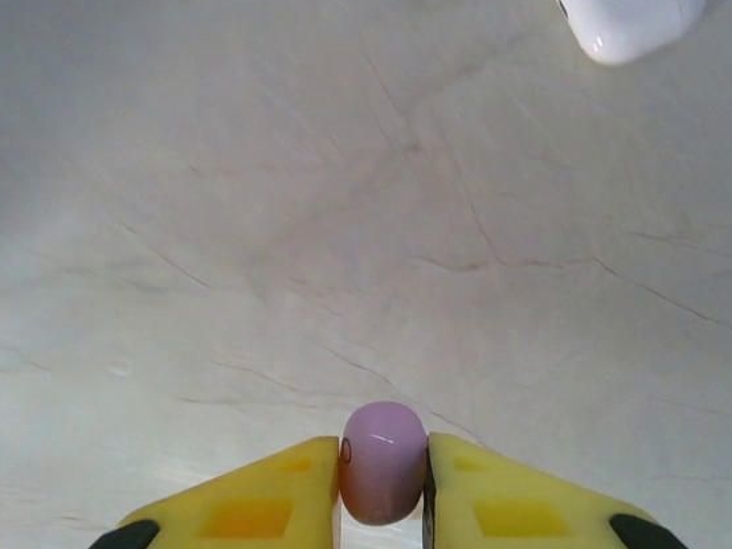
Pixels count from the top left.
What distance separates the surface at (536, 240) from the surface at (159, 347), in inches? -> approximately 7 in
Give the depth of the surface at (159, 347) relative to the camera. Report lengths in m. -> approximately 0.23 m
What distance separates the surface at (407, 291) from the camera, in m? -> approximately 0.21 m
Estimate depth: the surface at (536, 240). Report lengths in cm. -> approximately 20 cm
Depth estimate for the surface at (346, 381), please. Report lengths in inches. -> approximately 8 in
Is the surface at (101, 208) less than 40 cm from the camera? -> yep
